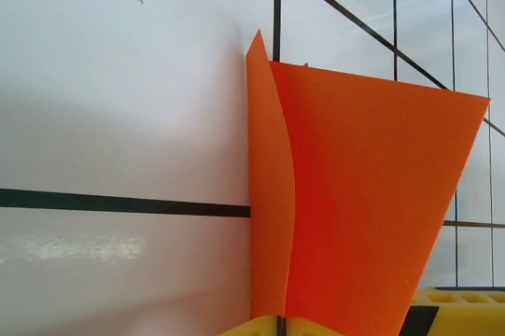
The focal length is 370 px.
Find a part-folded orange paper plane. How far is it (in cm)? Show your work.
Location: (357, 157)
Opposite edges: (249, 173), (440, 228)
Span in the image = sqrt((440 - 249)**2 + (228 - 173)**2) = 199 px
Real span ~ 6.6 cm
Distance = focal length * real span / span in the image = 370 * 6.6 / 199 = 12.3 cm
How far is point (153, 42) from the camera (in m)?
0.11
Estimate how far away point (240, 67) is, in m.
0.13
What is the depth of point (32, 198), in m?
0.08
